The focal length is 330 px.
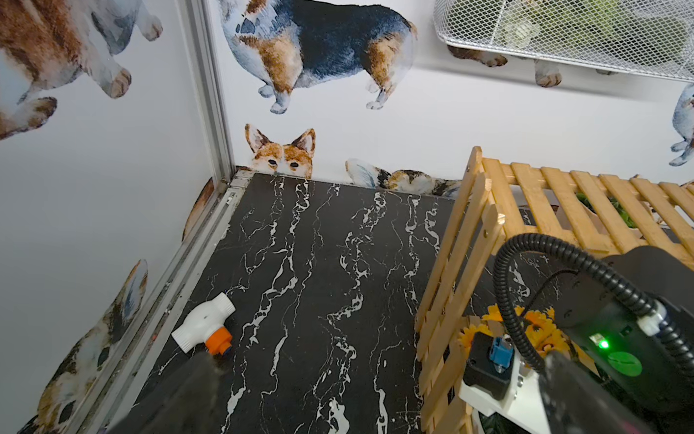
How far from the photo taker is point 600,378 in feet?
0.596

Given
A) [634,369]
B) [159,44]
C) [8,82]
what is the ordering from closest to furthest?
[634,369]
[8,82]
[159,44]

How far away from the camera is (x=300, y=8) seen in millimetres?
513

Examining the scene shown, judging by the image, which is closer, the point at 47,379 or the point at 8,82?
the point at 8,82

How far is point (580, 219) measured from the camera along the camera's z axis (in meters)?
0.254

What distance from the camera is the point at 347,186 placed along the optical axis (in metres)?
0.702

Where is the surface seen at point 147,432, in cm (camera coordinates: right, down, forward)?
(-3.9, 3.9, 7.4)

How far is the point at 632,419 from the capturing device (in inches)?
2.75

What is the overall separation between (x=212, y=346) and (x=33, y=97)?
0.999ft

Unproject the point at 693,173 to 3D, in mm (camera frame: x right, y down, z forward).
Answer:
(739, -85, 622)

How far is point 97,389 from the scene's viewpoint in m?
0.466

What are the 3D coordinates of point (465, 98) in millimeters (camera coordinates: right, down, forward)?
(222, -207, 576)

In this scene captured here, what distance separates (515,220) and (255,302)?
15.33 inches

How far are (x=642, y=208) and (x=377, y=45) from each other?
1.422 feet

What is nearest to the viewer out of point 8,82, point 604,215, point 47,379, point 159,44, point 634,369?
point 634,369

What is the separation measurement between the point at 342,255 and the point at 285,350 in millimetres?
170

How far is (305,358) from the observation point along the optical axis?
461 mm

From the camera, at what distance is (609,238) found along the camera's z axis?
0.801ft

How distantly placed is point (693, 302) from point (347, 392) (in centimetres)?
37.1

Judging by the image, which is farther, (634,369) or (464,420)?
(464,420)

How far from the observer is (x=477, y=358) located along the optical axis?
0.243 meters

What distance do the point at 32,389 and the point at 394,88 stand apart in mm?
590

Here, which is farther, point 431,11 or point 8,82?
point 431,11
